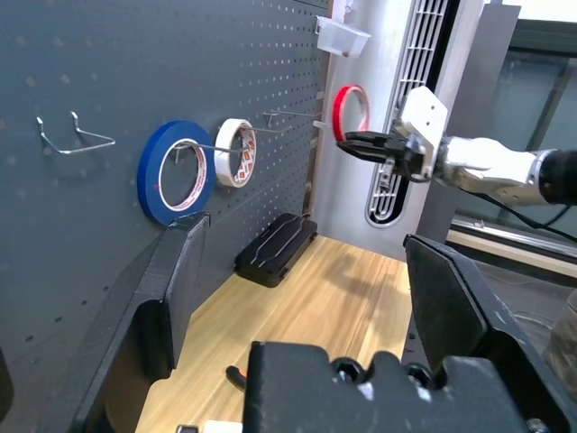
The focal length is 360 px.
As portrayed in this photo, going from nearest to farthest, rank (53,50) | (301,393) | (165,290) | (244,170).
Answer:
1. (301,393)
2. (165,290)
3. (53,50)
4. (244,170)

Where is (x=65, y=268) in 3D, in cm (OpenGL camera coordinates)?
(-17.7, -4.0, -28.2)

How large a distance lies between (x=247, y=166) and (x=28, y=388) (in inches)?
12.90

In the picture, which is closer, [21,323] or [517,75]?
[21,323]

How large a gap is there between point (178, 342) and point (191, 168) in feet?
1.058

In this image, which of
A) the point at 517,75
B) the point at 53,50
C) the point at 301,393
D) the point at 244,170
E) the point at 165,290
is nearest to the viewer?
the point at 301,393

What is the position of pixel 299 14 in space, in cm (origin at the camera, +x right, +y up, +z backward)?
(2.0, 32.1, -55.9)

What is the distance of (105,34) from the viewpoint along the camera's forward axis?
275 millimetres

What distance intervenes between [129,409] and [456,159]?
49.6cm

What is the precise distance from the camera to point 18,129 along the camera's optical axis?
0.233 m

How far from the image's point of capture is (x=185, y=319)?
0.099 meters

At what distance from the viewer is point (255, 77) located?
47.6 centimetres

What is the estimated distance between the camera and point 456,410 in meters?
0.058

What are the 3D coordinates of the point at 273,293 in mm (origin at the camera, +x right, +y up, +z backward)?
(-21, -117, -554)

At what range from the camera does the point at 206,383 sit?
0.416 m

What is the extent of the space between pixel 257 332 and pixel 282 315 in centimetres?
4.6

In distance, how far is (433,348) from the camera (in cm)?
10.0

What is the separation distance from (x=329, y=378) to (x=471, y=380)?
0.026 meters

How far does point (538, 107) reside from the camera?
5.034 ft

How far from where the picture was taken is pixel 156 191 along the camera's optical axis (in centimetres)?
34.7

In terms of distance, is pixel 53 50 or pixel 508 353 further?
pixel 53 50

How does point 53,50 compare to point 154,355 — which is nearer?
point 154,355

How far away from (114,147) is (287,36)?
34.8 cm
